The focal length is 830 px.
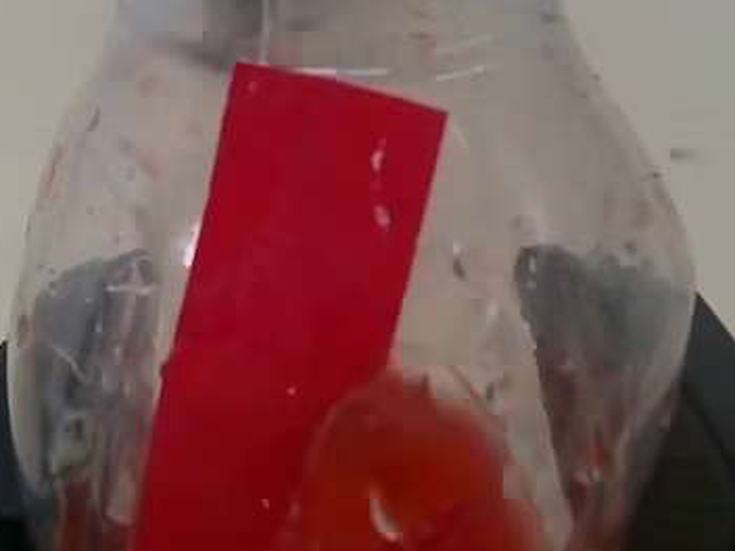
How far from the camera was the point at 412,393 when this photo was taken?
0.251 ft

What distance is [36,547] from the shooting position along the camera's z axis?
2.53 inches

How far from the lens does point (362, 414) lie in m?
0.075

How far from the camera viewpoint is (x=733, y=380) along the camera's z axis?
0.078 metres

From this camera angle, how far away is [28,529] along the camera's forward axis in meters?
0.063

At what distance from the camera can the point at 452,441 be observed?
0.245ft

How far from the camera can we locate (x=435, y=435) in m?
0.074
